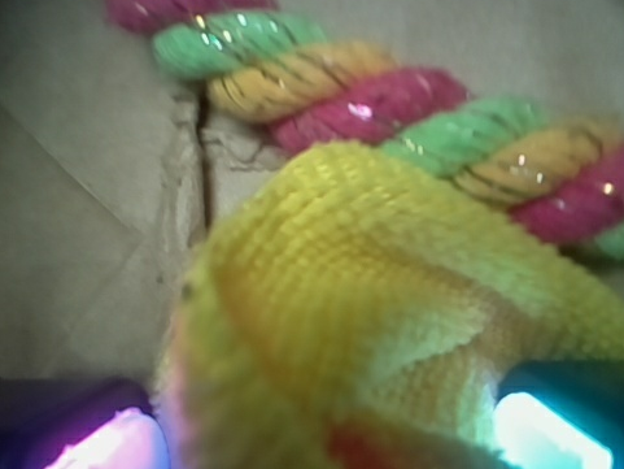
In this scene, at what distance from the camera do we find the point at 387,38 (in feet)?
0.231

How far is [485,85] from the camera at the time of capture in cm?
6.8

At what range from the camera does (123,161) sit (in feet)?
0.242

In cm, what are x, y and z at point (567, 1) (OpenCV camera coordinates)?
(4.1, -3.8, 6.7)

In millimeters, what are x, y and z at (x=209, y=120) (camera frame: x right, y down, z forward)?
(-17, -19, 70)

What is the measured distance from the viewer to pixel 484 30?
6.9 centimetres

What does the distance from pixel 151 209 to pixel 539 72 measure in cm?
6.7

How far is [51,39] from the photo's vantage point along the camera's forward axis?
76 millimetres

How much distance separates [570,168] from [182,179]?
5.6cm

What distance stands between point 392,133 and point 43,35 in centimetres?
6.8

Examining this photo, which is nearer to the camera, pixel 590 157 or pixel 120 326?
pixel 590 157

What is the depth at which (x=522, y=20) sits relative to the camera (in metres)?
0.068

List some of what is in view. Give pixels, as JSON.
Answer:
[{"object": "yellow cloth", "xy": [352, 329]}, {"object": "twisted rope", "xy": [432, 121]}]

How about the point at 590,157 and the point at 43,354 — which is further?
the point at 43,354

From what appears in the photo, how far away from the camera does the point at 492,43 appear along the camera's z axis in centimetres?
6.9

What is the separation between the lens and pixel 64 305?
0.247ft

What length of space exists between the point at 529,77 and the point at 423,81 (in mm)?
25
